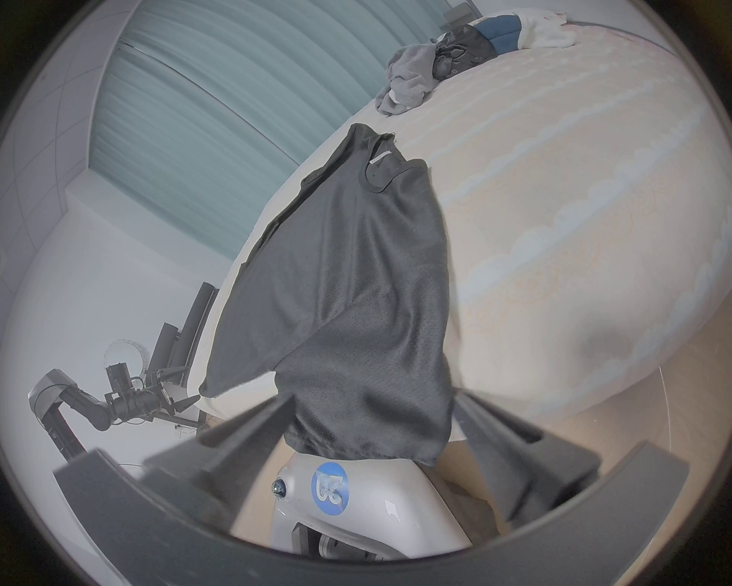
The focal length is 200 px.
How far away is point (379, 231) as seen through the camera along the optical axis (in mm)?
171

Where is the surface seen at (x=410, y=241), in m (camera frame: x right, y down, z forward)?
(0.032, -0.037, 0.139)

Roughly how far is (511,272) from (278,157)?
6.000 ft

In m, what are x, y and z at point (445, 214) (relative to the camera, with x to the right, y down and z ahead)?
(0.059, -0.058, 0.136)

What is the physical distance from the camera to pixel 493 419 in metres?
0.062

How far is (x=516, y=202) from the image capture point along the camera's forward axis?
0.098 metres

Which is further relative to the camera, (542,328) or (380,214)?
(380,214)

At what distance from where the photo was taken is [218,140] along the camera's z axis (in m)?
1.113

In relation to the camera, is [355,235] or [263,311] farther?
[263,311]

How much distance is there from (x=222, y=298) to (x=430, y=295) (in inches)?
33.93

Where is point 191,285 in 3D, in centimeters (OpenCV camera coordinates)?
(-195.3, -7.8, 177.6)

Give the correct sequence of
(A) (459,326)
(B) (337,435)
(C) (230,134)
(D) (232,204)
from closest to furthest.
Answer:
(A) (459,326)
(B) (337,435)
(C) (230,134)
(D) (232,204)

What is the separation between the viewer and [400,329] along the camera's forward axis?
0.113 metres

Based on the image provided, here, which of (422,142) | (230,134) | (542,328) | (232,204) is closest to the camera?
(542,328)

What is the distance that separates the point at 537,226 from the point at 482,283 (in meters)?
0.046

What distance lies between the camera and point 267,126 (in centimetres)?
111.6

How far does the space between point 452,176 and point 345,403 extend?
19.6 centimetres

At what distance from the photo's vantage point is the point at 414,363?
99 mm

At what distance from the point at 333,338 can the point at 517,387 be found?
11.6 cm

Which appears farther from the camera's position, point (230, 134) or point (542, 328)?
point (230, 134)

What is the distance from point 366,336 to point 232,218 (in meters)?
2.305

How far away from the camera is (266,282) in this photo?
1.073ft

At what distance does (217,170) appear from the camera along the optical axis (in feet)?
4.327
